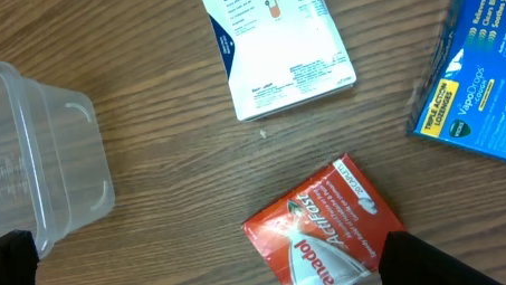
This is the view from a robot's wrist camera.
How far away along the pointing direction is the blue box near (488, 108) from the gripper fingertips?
12.0 centimeters
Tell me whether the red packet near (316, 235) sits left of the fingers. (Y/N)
N
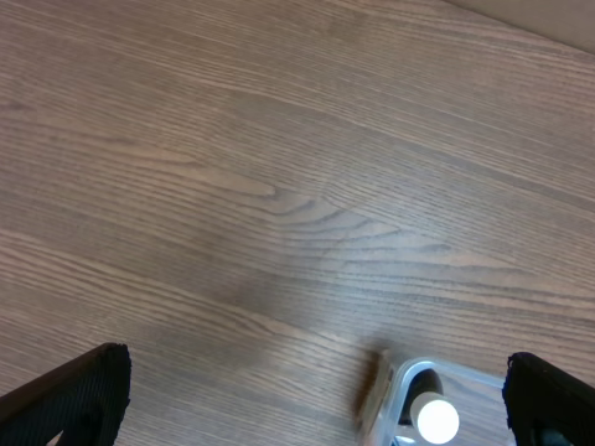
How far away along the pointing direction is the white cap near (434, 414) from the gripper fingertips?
12.2 centimeters
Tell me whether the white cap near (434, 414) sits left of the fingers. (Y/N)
N
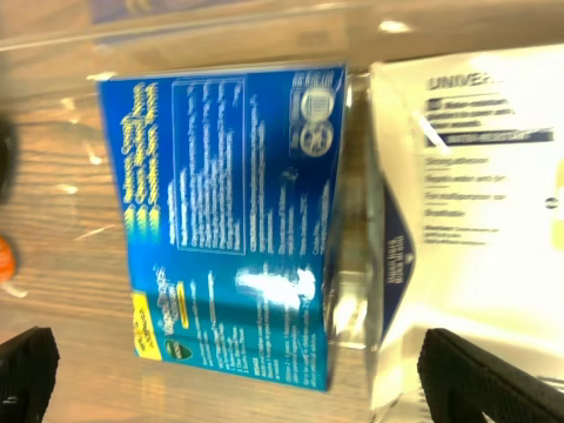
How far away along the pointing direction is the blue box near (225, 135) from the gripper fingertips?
4.2 centimeters
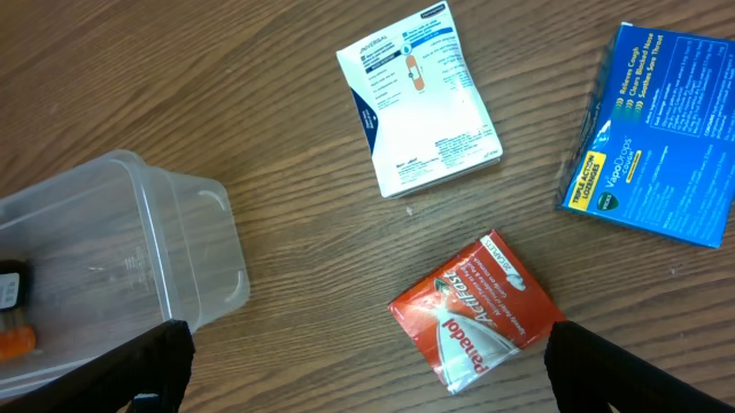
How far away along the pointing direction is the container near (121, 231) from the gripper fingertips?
24.1 centimeters
